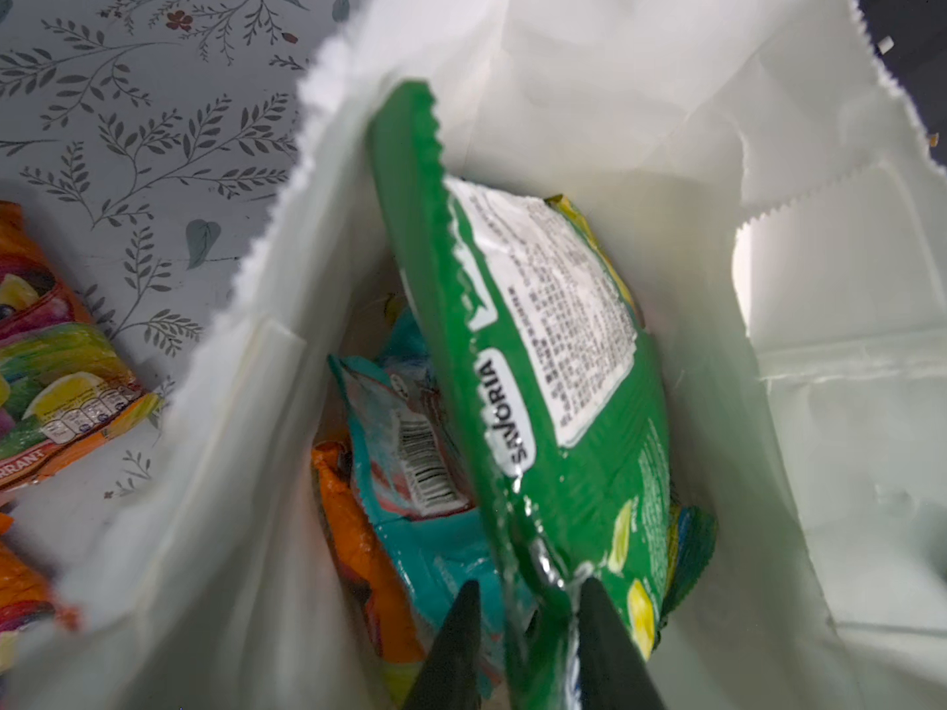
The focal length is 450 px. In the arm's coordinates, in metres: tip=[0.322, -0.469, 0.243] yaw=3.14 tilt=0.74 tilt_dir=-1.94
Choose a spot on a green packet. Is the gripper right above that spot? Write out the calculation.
Green packet: pixel (547, 378)
Spot straight below the gripper: (525, 609)
Offset right in the picture: about 0.002 m
Offset up in the picture: about 0.045 m
Picture right, in the arm's axes = (cos(yaw), sin(yaw)) = (cos(3.14), sin(3.14)) = (-1.000, 0.002)
Picture up, in the arm's axes = (-sin(yaw), cos(yaw)) = (-0.002, -1.000)
Move = offset right * picture right + offset up * picture up = 0.002 * (-1.000, 0.002) + 0.045 * (-0.002, -1.000) = (-0.002, -0.045) m
New position = tip + move = (0.322, -0.469) + (-0.002, -0.045) = (0.320, -0.514) m
Length of the move = sqrt((-0.002)^2 + (-0.045)^2) = 0.045 m
Lined up (within 0.02 m)? 0.045 >= 0.02, so no
